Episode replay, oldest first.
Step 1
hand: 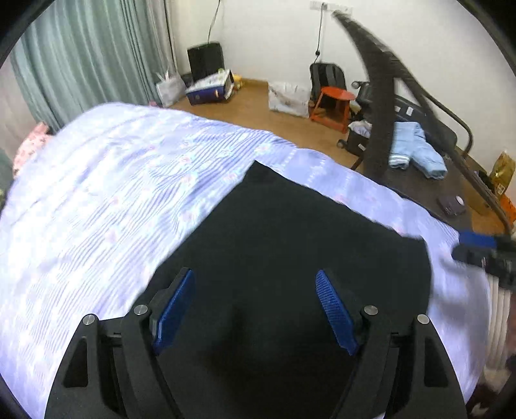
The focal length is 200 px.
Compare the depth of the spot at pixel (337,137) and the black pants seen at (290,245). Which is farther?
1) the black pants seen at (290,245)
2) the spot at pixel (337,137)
2) the spot at pixel (337,137)
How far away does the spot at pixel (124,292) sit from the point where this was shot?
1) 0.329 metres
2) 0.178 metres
2) 0.178 metres
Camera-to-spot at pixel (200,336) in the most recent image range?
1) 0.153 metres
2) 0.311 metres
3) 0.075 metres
1) 0.153 metres
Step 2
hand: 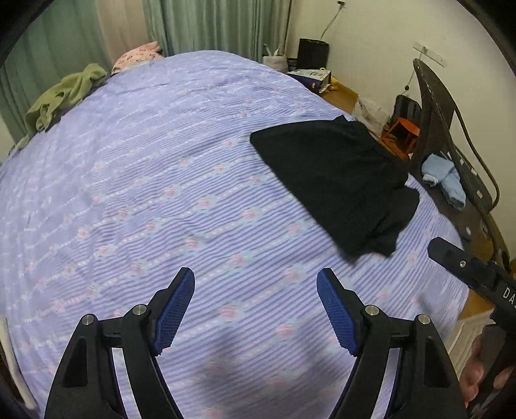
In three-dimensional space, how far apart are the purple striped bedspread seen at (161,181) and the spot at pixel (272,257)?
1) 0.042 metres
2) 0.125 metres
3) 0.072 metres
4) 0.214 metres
4) 0.214 metres
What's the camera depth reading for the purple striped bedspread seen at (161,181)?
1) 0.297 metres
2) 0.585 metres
1) 0.297 metres
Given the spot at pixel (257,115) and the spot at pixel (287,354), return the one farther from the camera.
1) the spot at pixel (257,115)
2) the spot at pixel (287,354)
1) the spot at pixel (257,115)
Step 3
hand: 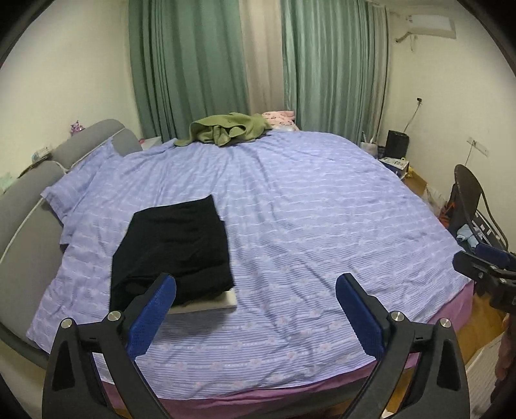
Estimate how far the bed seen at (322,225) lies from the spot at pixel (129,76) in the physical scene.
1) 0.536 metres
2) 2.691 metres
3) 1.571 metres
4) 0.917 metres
2) 2.691 metres
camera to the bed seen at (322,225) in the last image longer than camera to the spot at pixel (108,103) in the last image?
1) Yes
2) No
2) No
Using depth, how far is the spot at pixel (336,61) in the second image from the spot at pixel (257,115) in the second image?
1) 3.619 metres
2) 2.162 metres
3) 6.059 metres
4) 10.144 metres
2) 2.162 metres
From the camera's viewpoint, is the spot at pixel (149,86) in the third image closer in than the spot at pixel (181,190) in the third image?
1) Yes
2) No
2) No
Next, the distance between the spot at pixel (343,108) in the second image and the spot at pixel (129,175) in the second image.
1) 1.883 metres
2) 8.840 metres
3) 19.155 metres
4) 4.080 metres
1) 1.883 metres
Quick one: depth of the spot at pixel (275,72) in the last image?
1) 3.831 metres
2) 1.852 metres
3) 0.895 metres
2) 1.852 metres
